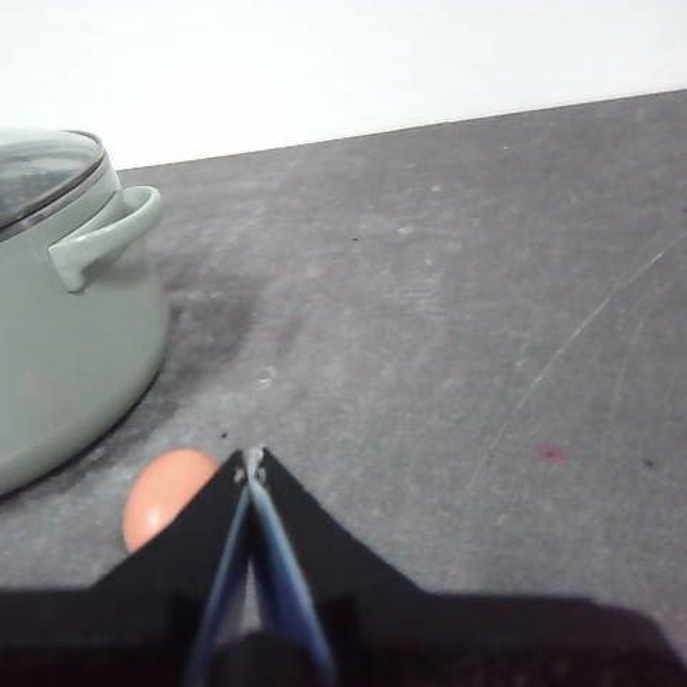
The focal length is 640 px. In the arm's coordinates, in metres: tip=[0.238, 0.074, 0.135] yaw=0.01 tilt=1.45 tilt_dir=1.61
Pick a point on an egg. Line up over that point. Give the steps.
Egg: pixel (178, 473)
Where the gripper would land: below the image
Gap right in the image ≈ -0.047 m
Gap up in the image ≈ 0.109 m
Image right, in the arm's axes = (cos(yaw), sin(yaw)) = (cos(0.01), sin(0.01)) = (1.000, 0.010)
Image up, in the arm's axes = (-sin(yaw), cos(yaw)) = (-0.010, 1.000)
Move = gap right * image right + gap up * image up = -0.047 * (1.000, 0.010) + 0.109 * (-0.010, 1.000) = (-0.048, 0.109) m
Target = tip + move = (0.238, 0.074) + (-0.048, 0.109) = (0.190, 0.183) m
Length of the move = sqrt((-0.048)^2 + 0.109^2) = 0.119 m
Lined up to begin with (within 0.02 m)? 0.119 >= 0.02, so no
